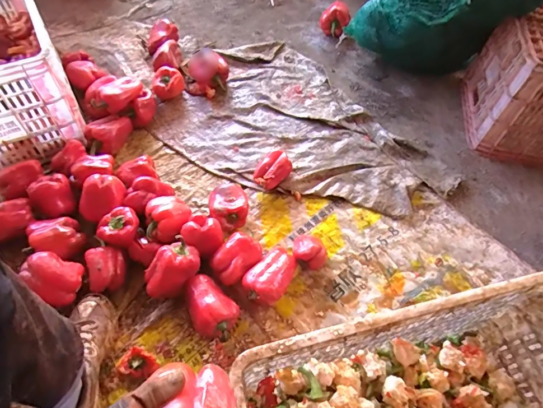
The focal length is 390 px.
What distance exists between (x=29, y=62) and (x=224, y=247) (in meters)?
0.556

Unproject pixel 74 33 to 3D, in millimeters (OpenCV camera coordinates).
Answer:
(-674, -584, 1321)

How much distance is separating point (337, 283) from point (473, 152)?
0.600 meters

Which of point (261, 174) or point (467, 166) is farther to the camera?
point (467, 166)

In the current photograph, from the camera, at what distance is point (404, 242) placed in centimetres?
93.2

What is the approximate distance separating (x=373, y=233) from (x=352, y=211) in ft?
0.256

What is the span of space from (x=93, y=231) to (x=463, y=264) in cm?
85.6

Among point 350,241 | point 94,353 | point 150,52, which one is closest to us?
point 94,353

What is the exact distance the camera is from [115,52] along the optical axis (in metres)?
1.251

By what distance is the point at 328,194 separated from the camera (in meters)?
0.997

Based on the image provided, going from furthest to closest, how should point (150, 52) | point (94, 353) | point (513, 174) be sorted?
point (150, 52)
point (513, 174)
point (94, 353)

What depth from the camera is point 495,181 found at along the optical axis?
105.8 cm

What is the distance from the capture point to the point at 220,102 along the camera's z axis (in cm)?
117.2

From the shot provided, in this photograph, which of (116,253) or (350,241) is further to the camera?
(350,241)

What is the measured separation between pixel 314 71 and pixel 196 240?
0.745m

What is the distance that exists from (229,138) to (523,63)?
76.2 cm

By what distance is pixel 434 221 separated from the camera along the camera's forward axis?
0.966m

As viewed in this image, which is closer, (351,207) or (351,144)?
(351,207)

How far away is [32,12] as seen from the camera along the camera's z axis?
3.339 ft

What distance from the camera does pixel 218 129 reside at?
1.116 metres

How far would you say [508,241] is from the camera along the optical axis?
0.952 metres

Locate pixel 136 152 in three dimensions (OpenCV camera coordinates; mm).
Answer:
(-366, -139, 1048)

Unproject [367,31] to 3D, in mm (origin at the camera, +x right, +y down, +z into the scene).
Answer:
(306, -548, 1228)
